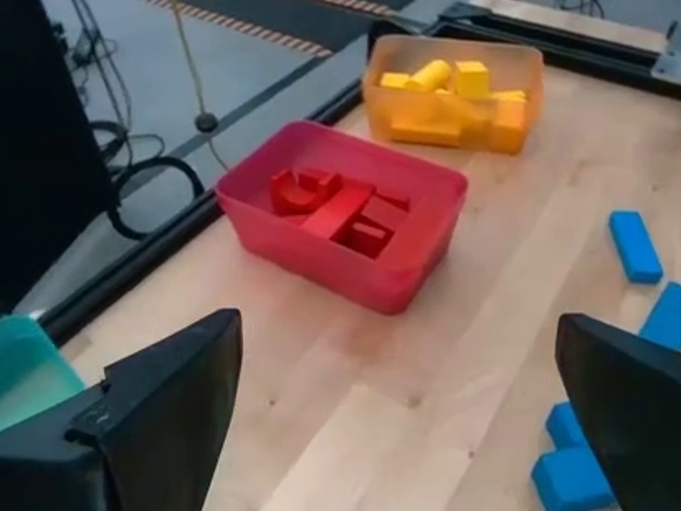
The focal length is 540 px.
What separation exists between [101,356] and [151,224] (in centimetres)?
131.1

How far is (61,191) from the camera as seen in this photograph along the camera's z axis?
153.4cm

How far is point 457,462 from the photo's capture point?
1.138ft

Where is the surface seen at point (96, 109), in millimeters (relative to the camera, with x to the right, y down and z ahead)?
(-960, -573, 2114)

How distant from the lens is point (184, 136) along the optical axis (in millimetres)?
1988

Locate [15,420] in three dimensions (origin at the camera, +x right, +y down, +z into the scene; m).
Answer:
(-0.224, 0.114, 0.372)

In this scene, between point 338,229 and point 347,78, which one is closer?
point 338,229

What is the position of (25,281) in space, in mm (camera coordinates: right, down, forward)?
(-874, 73, 1496)

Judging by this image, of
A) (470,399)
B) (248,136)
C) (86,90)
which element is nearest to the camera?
(470,399)

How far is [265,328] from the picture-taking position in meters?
0.425

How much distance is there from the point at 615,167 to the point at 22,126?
4.578 feet

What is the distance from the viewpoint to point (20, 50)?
4.326 ft

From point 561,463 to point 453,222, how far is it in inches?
7.80

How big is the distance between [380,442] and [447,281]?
0.153m

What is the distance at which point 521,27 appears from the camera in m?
0.746

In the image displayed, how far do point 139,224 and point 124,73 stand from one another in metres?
1.017

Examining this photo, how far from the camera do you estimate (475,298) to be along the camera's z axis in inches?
17.26

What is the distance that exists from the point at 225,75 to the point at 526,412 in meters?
2.184

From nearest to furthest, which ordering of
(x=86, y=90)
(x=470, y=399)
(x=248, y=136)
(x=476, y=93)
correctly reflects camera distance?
(x=470, y=399)
(x=476, y=93)
(x=248, y=136)
(x=86, y=90)

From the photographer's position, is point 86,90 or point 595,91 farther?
point 86,90

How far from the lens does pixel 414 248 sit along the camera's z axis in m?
0.423

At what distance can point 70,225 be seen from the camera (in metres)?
1.592

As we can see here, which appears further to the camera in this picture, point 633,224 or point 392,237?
point 633,224
